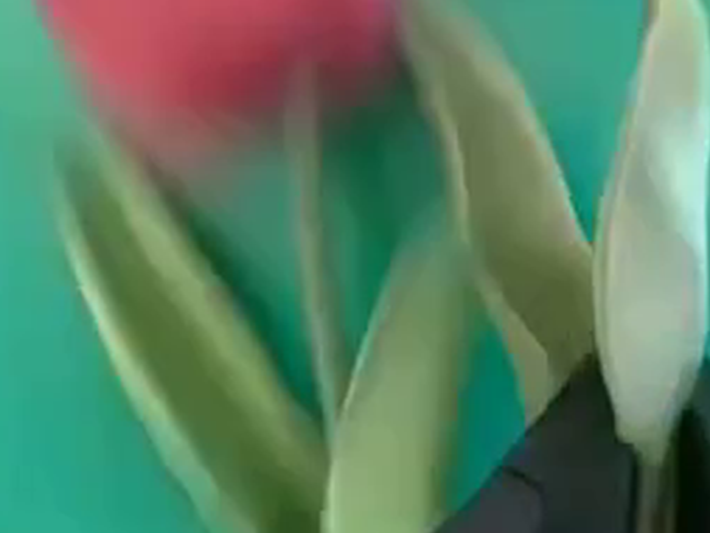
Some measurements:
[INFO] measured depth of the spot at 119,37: 12.2 centimetres
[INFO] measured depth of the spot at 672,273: 9.5 centimetres
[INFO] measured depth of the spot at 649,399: 9.0 centimetres
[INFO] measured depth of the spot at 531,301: 11.3 centimetres
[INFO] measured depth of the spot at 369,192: 12.3 centimetres
